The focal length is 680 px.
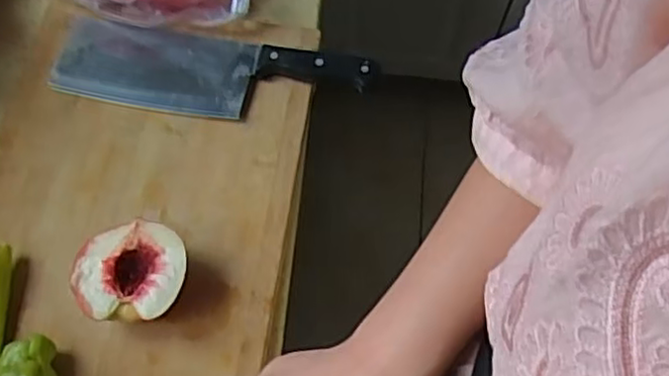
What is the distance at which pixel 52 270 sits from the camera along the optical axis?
0.51 m

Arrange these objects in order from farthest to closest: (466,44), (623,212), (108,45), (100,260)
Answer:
(466,44) → (108,45) → (100,260) → (623,212)

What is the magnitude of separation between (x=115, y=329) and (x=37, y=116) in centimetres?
19.3

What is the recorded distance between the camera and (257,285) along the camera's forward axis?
522 mm

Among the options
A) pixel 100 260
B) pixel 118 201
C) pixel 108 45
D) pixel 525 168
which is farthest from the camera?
pixel 108 45

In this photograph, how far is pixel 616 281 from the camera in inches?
7.44

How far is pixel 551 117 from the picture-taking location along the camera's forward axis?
11.60 inches

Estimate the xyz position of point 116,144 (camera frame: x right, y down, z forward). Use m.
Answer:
(-0.175, -0.035, 0.547)

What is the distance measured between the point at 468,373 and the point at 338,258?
989mm

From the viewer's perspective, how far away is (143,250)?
486 millimetres

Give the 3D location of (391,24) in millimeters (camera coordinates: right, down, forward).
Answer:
(132, -380, 1579)

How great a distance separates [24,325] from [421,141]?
3.008ft

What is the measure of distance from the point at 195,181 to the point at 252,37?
0.14 metres

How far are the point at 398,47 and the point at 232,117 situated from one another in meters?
1.15

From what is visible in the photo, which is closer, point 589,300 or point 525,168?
point 589,300

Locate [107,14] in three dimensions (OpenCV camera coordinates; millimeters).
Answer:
(-197, -151, 590)

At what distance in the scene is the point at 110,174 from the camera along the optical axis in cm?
53.7

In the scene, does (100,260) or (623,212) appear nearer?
(623,212)

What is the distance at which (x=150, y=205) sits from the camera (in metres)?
0.53

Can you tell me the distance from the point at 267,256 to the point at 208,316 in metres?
0.07

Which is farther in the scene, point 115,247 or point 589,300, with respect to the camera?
point 115,247

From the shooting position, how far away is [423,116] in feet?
4.22

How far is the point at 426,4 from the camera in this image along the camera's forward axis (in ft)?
5.11
